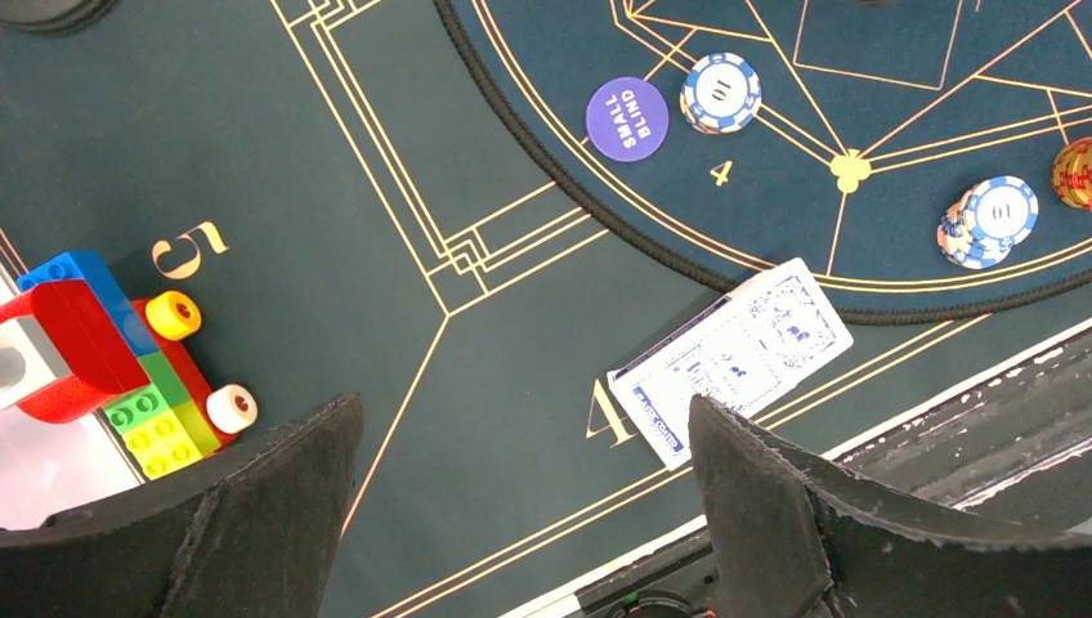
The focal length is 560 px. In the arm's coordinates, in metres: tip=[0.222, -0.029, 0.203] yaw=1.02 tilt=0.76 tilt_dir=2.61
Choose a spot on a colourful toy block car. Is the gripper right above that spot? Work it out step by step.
Colourful toy block car: pixel (115, 353)
Where the gripper would land: (543, 326)
Error right in the picture ≈ -0.217 m
Error up in the picture ≈ -0.009 m
Picture right, in the arm's axes = (cos(yaw), sin(yaw)) = (cos(1.02), sin(1.02)) = (0.523, 0.852)
Picture up, in the arm's axes = (-sin(yaw), cos(yaw)) = (-0.852, 0.523)
Move = error right × picture right + error up × picture up = -0.217 × (0.523, 0.852) + (-0.009) × (-0.852, 0.523) = (-0.106, -0.190) m
New position = tip + move = (0.222, -0.029) + (-0.106, -0.190) = (0.116, -0.219) m
Distance to move = √((-0.106)² + (-0.190)²) = 0.218 m
Lined up (within 0.02 m)? 0.218 ≥ 0.02, so no
